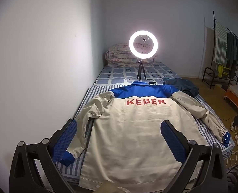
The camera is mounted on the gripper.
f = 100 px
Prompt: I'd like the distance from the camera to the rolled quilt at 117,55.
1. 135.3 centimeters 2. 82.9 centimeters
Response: 1

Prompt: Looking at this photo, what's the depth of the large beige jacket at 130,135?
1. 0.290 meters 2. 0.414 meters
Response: 2

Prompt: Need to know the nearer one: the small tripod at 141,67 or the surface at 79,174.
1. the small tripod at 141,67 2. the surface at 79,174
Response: 2

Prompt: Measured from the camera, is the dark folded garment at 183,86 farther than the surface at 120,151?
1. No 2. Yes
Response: 2

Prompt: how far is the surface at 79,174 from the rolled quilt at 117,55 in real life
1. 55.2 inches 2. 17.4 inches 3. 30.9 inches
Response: 1

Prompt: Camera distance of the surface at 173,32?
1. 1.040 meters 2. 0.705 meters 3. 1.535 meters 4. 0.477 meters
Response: 3

